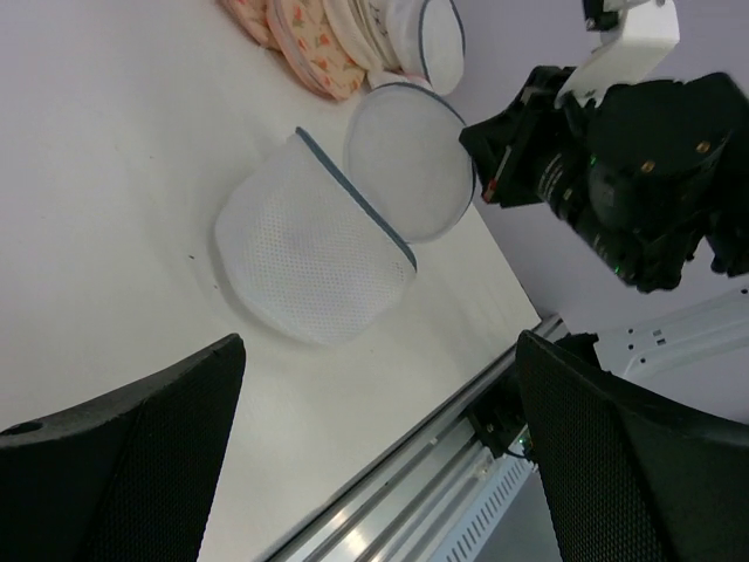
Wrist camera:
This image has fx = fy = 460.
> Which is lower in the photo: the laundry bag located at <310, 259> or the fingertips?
the fingertips
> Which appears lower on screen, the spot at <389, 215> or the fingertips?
the fingertips
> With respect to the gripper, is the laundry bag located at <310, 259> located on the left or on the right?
left
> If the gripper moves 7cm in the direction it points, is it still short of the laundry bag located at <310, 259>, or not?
yes
